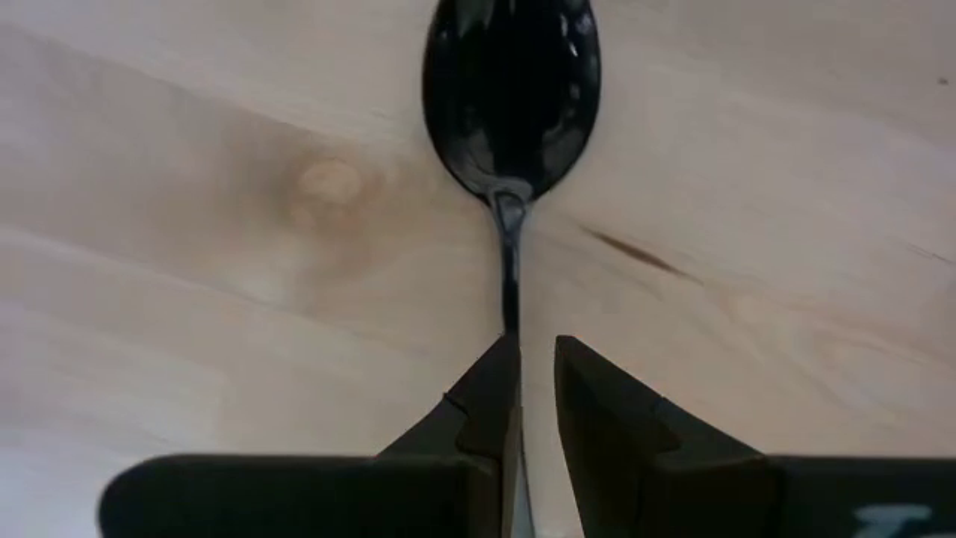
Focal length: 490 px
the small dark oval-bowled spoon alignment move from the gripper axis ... left 0.3 cm / up 6.5 cm
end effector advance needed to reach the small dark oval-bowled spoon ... 2.2 cm
